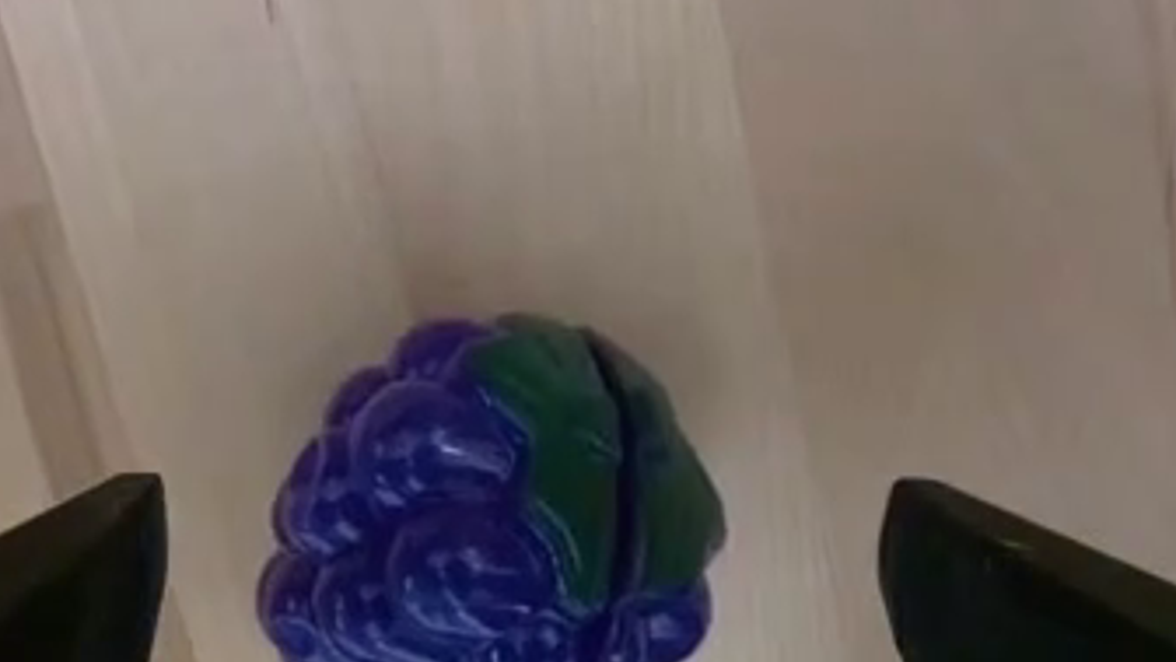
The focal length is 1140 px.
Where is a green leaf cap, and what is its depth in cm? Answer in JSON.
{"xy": [572, 467], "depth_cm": 11.4}
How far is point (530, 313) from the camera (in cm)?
14.8
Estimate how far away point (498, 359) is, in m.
0.12
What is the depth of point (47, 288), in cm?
15.9
